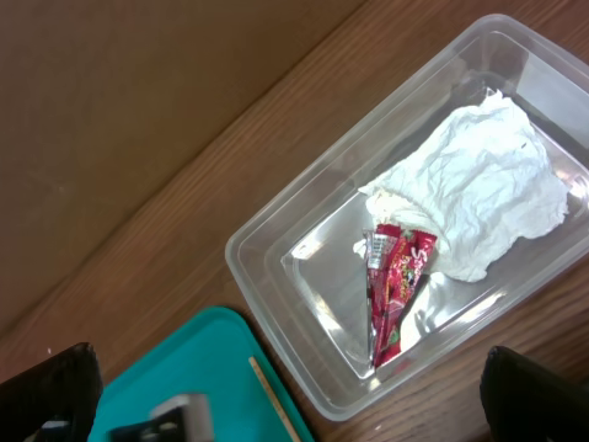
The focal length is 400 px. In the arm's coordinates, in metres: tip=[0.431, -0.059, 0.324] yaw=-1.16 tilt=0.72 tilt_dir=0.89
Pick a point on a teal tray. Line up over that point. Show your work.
Teal tray: at (198, 362)
Spot straight below the gripper: (416, 317)
Error right in the picture ≈ -0.256 m
Error up in the picture ≈ -0.060 m
Picture right, in the arm's axes = (cos(yaw), sin(yaw)) = (cos(-1.16), sin(-1.16)) = (0.399, -0.917)
Picture up, in the arm's axes = (-sin(yaw), cos(yaw)) = (0.917, 0.399)
Move = error right · picture right + error up · picture up = -0.256 · (0.399, -0.917) + (-0.060) · (0.917, 0.399) = (-0.157, 0.211) m
Goal = tip + move = (0.431, -0.059) + (-0.157, 0.211) = (0.274, 0.152) m
Length of the move = √((-0.157)² + 0.211²) = 0.263 m
Lined up before moving (within 0.02 m)? 0.263 ≥ 0.02, so no
